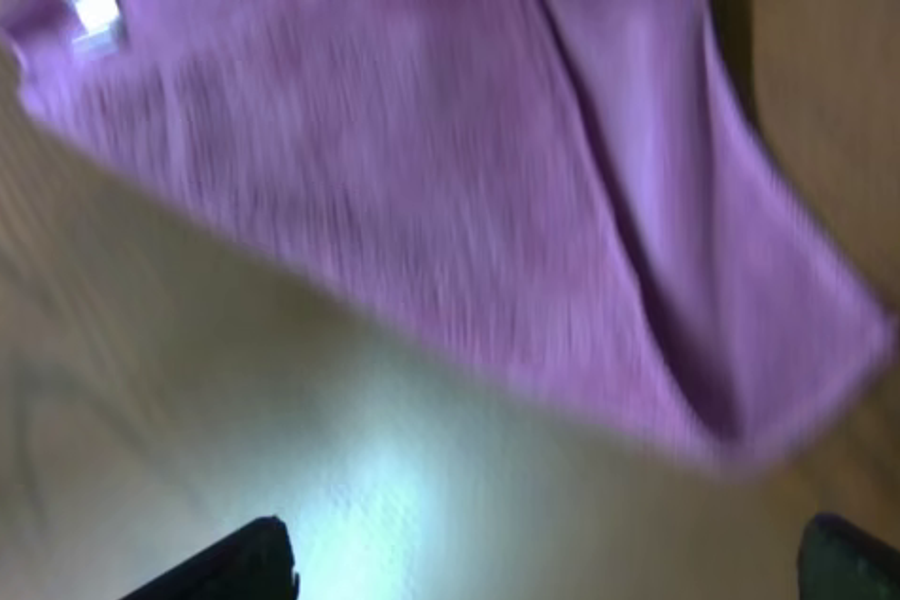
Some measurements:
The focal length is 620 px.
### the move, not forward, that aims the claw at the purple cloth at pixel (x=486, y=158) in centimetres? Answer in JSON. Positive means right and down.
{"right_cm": -2.0, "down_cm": -3.7}

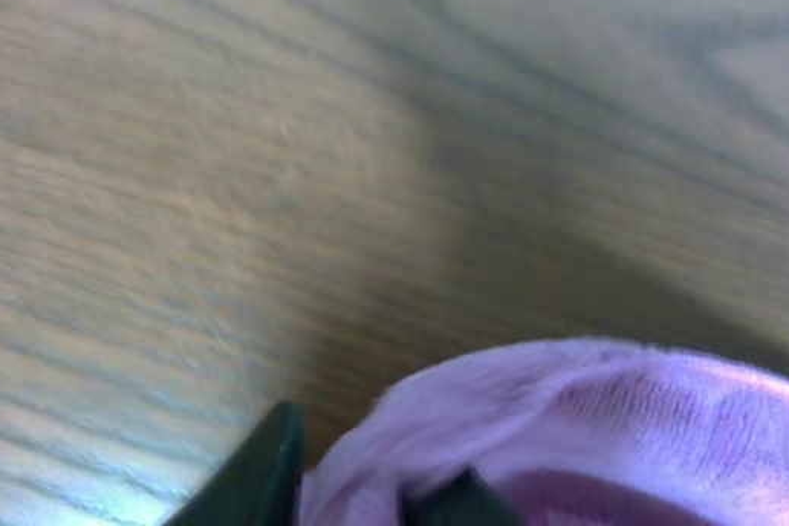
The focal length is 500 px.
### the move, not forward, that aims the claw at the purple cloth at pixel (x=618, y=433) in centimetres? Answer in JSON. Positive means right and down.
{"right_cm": 7.3, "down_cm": 2.9}

